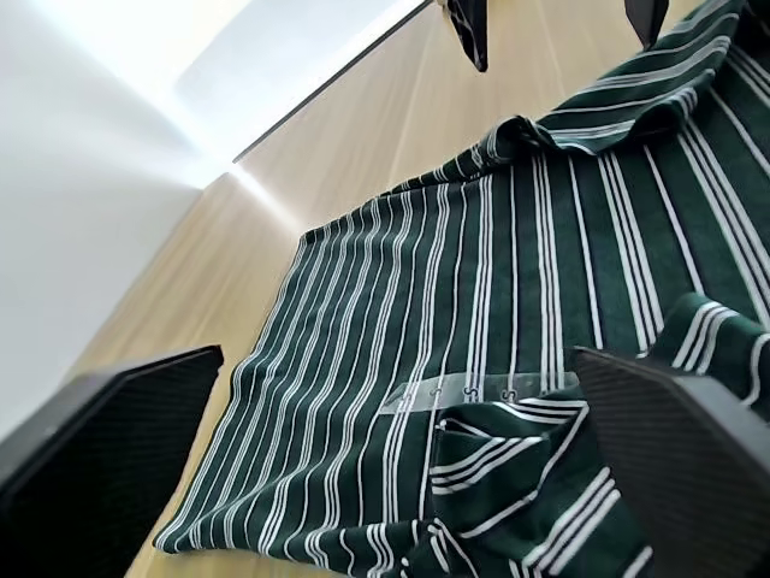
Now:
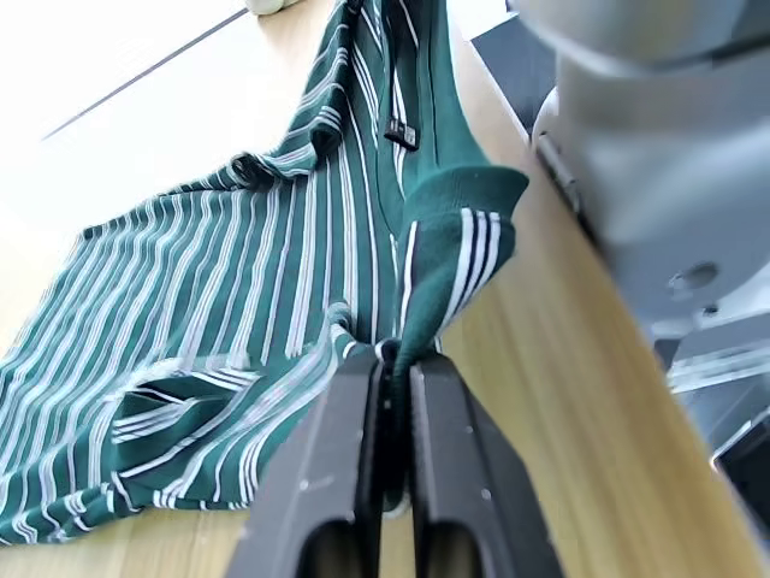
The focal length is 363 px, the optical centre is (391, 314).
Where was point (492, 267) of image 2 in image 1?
out of view
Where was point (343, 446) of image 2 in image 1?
moved
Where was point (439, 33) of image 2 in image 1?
out of view
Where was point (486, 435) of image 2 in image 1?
on the gripper
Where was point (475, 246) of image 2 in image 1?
out of view
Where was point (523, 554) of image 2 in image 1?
on the gripper
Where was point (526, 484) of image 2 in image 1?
on the gripper
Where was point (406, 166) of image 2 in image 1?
out of view
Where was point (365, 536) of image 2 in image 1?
on the gripper
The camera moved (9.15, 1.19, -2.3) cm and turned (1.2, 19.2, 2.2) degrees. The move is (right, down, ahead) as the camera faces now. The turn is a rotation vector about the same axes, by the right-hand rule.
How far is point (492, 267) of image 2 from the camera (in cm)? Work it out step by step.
Match in image 1: out of view, so can't triangulate
Depth by eye ≈ 9.2 cm
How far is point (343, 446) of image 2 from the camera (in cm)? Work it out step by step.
Match in image 1: it moved, so can't triangulate
Depth by eye ≈ 6.1 cm
